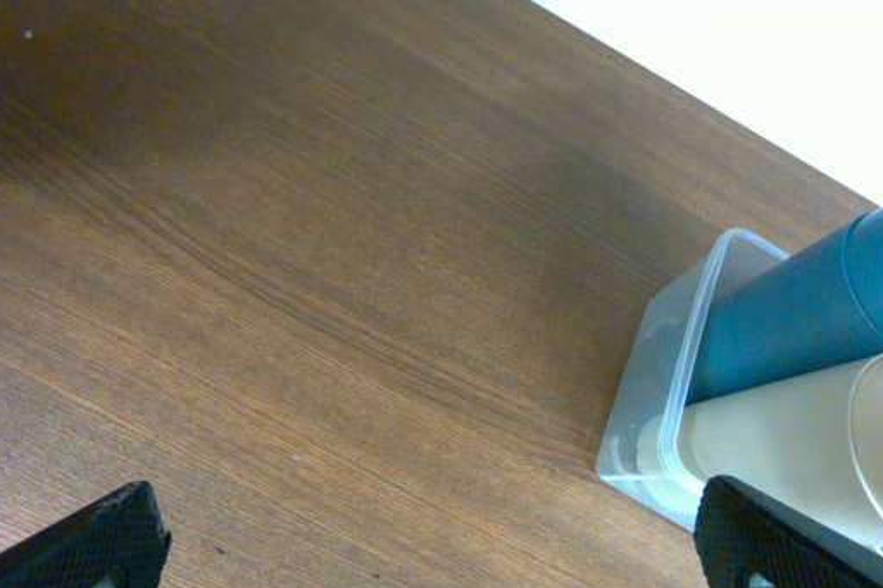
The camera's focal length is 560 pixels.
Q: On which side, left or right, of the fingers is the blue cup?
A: right
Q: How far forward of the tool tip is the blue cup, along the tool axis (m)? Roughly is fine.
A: 0.17 metres
